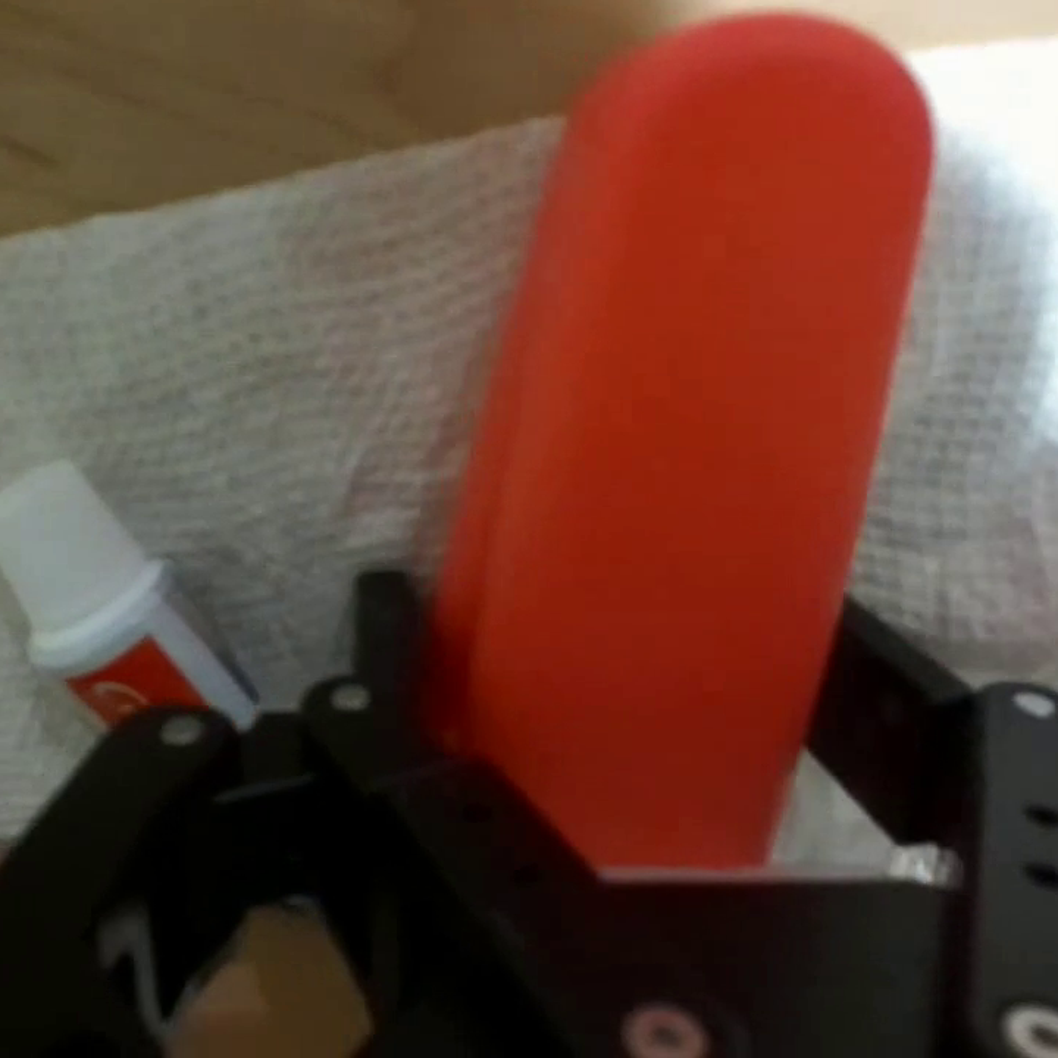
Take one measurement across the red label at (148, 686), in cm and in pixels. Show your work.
Real size ≈ 1.4 cm
Edges: (97, 714), (178, 671)
Apparent size = √((178 - 97)² + (714 - 671)²) = 92 px
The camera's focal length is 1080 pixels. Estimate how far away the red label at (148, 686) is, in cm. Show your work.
Depth = focal length × real size / apparent size = 1080 × 1.4 / 92 = 16.4 cm
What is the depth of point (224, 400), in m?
0.155
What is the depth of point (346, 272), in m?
0.147
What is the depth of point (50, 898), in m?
0.090
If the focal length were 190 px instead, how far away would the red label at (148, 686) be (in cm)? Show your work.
Depth = focal length × real size / apparent size = 190 × 1.4 / 92 = 2.9 cm
